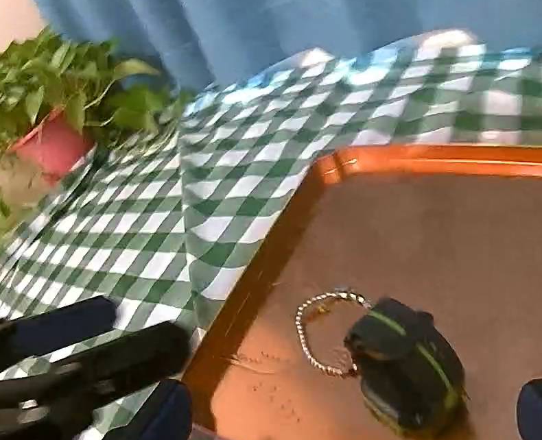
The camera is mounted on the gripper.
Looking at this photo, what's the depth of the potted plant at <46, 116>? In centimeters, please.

60.7 cm

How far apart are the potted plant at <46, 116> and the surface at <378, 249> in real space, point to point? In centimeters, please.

58.6 cm

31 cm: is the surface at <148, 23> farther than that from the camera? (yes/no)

yes

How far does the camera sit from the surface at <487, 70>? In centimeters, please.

39.8 cm

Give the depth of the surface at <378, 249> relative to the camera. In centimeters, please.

27.5 cm

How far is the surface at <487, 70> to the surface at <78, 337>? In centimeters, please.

44.7 cm

